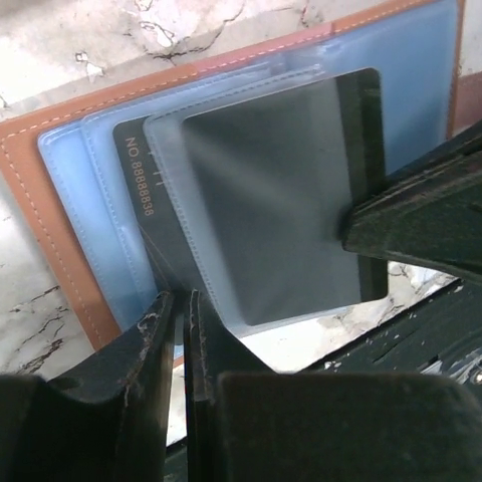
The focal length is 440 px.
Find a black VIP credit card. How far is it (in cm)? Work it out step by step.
Location: (168, 248)
Edge pixels: (135, 215), (170, 203)
Apparent size = √((170 − 135)² + (215 − 203)²) = 37 px
Real size ≈ 1.1 cm
Depth = focal length × real size ÷ apparent size = 440 × 1.1 ÷ 37 = 13.1 cm
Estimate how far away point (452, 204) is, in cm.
11.8
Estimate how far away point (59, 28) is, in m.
0.115
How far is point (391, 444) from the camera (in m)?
0.031
